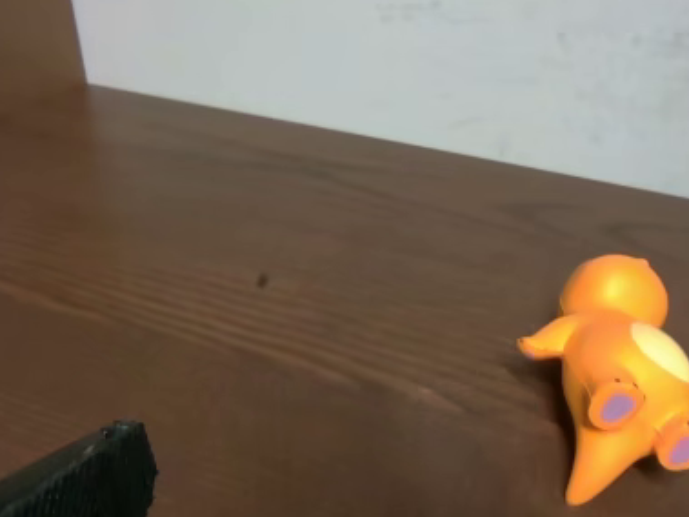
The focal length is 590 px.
depth to the spot at 602,224:
50.7 cm
the spot at 53,465 z-depth:
8.2 cm
the spot at 506,474 distance from lens:
29.2 cm
the spot at 62,286 depth estimate:
41.4 cm
